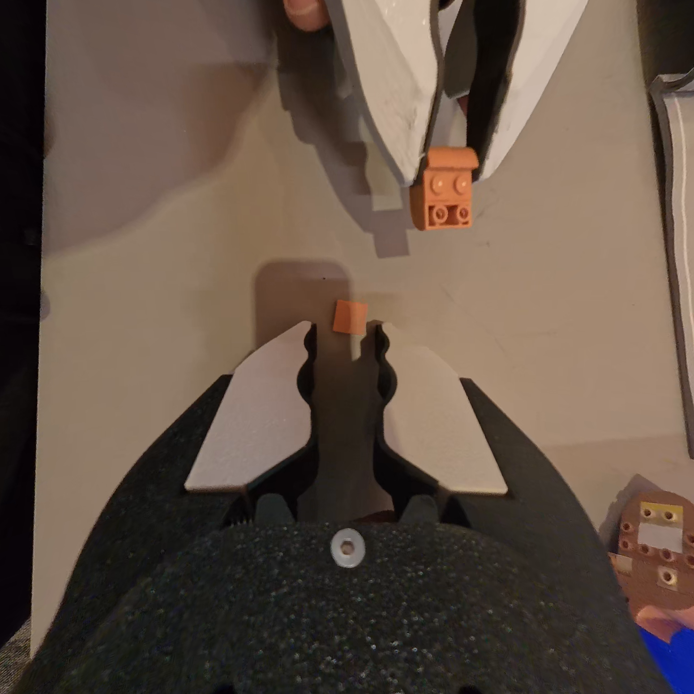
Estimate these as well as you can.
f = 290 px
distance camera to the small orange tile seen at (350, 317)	146 mm
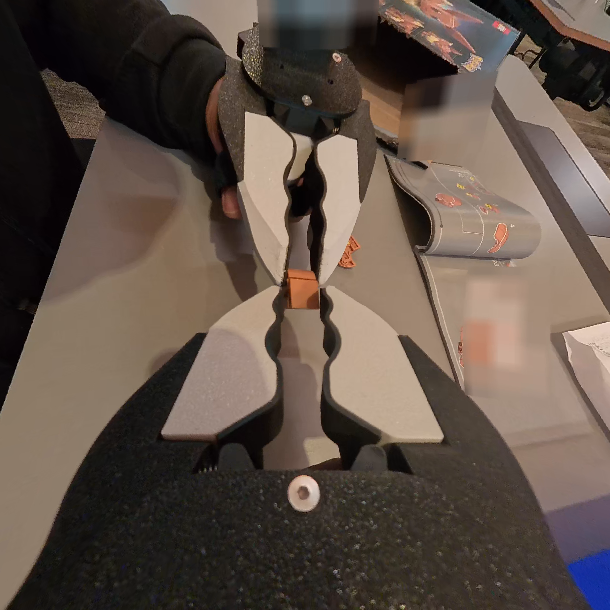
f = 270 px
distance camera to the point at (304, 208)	190 mm
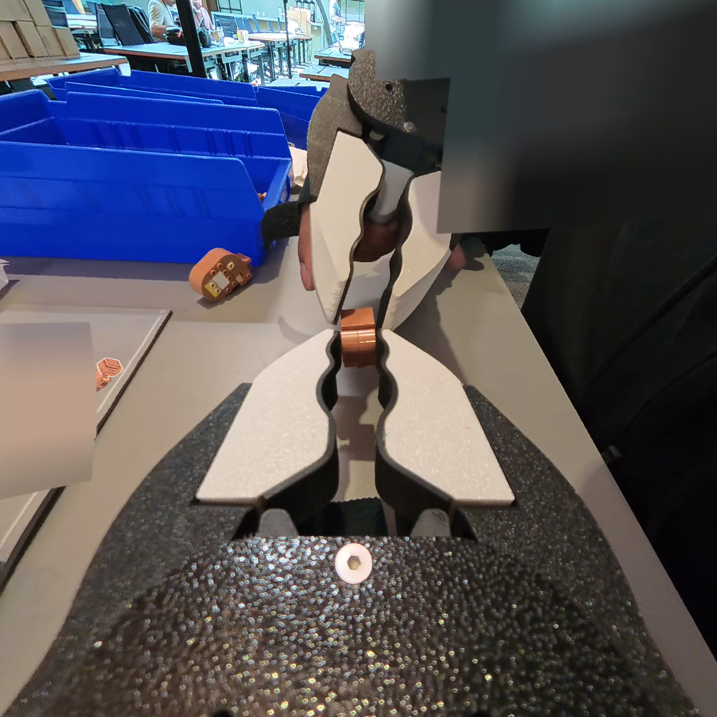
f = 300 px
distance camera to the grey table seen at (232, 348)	239 mm
